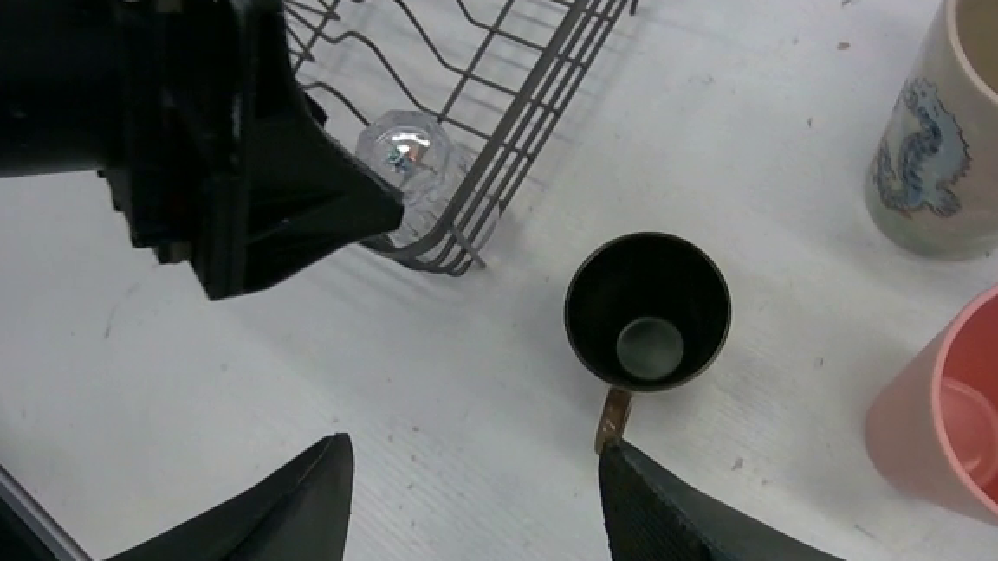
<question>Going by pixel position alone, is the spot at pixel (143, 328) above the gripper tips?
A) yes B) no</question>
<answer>A</answer>
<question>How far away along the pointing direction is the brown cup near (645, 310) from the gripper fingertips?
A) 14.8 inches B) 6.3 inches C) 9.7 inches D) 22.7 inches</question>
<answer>B</answer>
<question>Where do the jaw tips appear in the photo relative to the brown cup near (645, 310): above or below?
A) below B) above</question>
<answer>A</answer>
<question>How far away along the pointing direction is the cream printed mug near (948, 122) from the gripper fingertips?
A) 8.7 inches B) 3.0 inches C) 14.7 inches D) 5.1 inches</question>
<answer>D</answer>
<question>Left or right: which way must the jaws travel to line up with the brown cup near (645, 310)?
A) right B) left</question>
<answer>A</answer>
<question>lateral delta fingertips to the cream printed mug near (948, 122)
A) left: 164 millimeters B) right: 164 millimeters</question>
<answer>B</answer>
